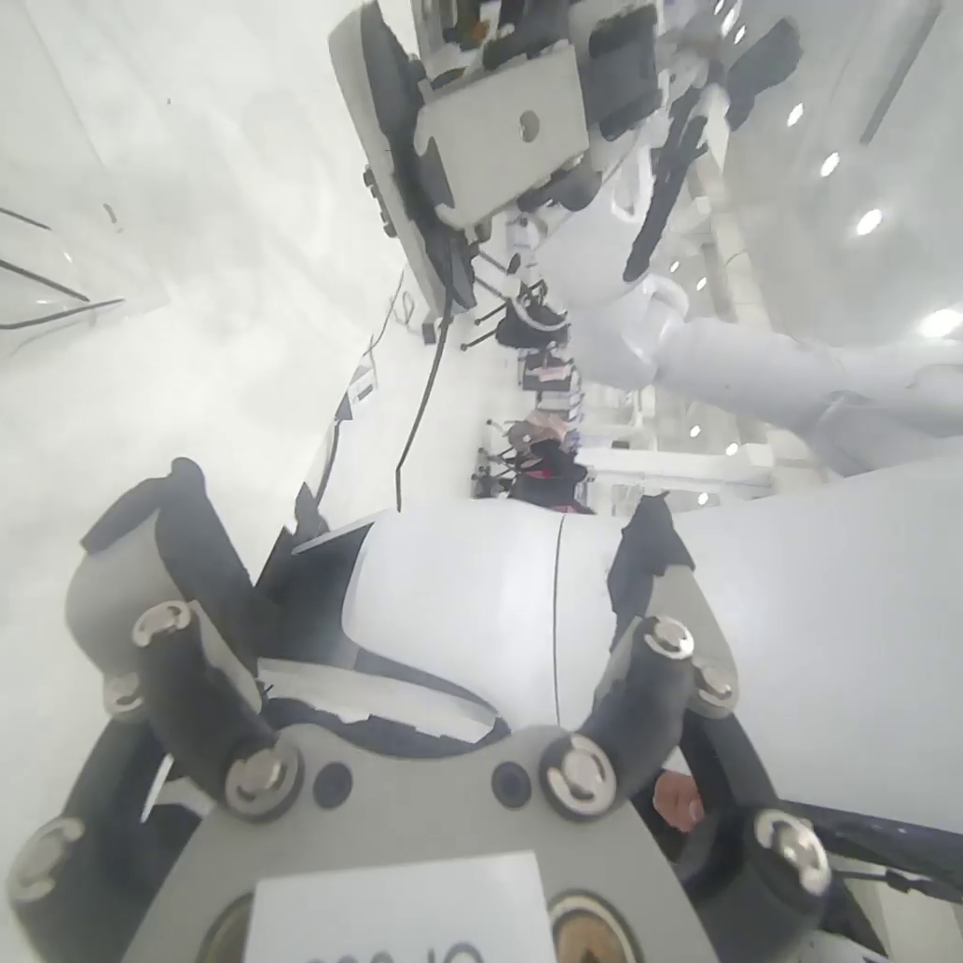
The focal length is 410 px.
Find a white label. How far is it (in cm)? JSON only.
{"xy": [466, 921], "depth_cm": 4.7}
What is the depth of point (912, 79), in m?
3.526
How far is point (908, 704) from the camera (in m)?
0.238
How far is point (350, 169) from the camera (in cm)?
38.8
